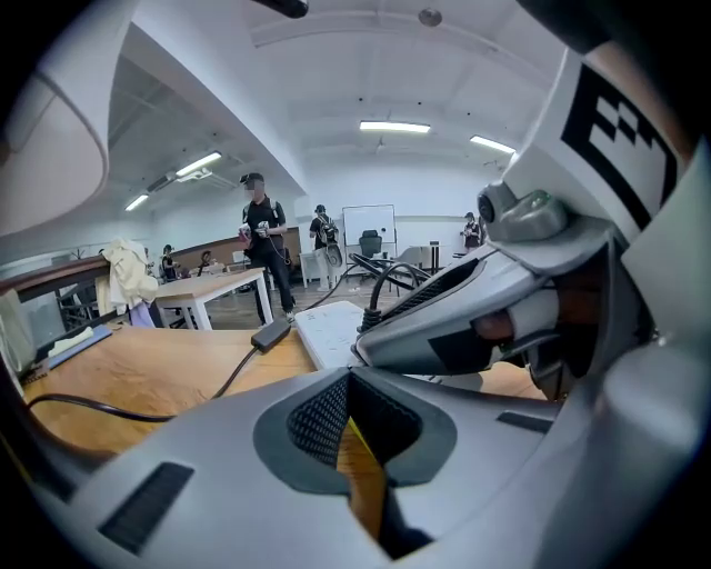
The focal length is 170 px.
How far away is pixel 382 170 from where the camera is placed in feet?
11.302

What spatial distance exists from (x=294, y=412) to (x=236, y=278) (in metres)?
1.264

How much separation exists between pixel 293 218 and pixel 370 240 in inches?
73.09

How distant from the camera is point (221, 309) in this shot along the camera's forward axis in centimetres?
258.4

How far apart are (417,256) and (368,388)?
2.578 m

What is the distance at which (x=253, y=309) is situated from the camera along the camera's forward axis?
8.340ft

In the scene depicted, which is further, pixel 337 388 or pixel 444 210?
pixel 444 210

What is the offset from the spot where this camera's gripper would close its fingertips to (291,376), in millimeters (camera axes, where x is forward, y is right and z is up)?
(43, -70, -40)

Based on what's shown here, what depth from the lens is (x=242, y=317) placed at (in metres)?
2.219

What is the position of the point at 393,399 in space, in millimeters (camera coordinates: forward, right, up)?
(66, 19, -52)

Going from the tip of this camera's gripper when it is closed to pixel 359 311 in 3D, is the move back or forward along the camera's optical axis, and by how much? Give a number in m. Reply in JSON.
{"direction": "forward", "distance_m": 0.116}

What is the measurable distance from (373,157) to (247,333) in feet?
14.447

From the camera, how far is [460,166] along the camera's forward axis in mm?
3402

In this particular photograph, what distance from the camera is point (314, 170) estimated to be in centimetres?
337.9

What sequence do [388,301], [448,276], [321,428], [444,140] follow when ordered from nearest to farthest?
1. [321,428]
2. [448,276]
3. [388,301]
4. [444,140]

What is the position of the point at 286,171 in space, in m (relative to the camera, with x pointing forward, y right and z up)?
(2.226, -1.036, 1.765)

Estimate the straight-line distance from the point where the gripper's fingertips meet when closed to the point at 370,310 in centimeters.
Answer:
3.6

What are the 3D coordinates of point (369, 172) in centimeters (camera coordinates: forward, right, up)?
(345.3, 38.5, 259.5)

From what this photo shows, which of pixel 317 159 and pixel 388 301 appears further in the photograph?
pixel 317 159

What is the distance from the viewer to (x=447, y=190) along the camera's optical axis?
357.5cm

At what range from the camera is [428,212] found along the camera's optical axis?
3.733 meters

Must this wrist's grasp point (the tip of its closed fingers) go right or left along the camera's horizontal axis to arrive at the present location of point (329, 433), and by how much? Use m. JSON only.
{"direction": "left", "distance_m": 0.021}

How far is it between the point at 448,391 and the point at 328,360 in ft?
0.319

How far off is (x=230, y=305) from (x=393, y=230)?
385.0 cm

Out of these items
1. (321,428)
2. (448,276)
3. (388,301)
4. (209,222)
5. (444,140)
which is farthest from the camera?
(209,222)

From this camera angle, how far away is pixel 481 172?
3.434 m

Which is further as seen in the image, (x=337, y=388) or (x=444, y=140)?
(x=444, y=140)
